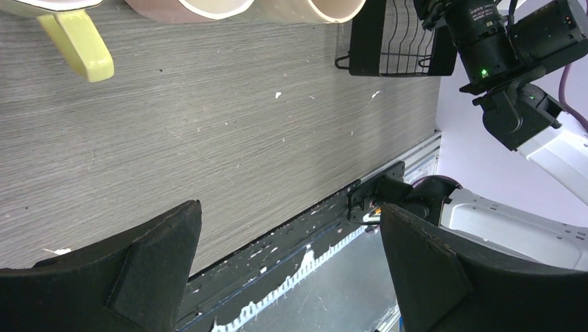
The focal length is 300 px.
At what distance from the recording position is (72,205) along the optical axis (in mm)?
264

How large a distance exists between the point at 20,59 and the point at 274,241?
1.151 ft

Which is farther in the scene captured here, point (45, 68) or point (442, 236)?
point (45, 68)

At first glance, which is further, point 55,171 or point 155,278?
point 55,171

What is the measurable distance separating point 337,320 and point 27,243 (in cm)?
60.0

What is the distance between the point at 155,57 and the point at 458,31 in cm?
36.9

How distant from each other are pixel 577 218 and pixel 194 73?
82.6cm

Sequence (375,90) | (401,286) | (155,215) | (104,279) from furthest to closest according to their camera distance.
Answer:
1. (375,90)
2. (155,215)
3. (401,286)
4. (104,279)

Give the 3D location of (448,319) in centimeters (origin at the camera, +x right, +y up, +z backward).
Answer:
(4.2, -4.2, -8.2)

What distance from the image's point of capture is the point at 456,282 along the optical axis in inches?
3.05

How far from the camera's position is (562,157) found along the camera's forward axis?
36.3 centimetres

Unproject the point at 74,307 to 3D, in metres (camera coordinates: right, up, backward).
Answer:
(-0.046, -0.030, -0.062)

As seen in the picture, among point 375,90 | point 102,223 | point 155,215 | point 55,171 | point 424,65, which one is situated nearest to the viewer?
point 55,171

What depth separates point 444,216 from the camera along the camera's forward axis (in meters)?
0.51

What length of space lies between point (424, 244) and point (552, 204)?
80.0cm

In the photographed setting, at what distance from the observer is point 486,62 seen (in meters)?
0.38

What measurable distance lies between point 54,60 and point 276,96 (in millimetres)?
227

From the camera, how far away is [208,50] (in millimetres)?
313

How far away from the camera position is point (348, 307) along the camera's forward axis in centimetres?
69.5

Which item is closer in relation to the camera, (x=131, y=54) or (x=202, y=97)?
(x=131, y=54)

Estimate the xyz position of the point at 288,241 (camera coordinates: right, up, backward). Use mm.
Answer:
(-8, -121, -481)

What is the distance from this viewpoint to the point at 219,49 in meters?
0.32

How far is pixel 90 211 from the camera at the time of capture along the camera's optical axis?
0.28 meters
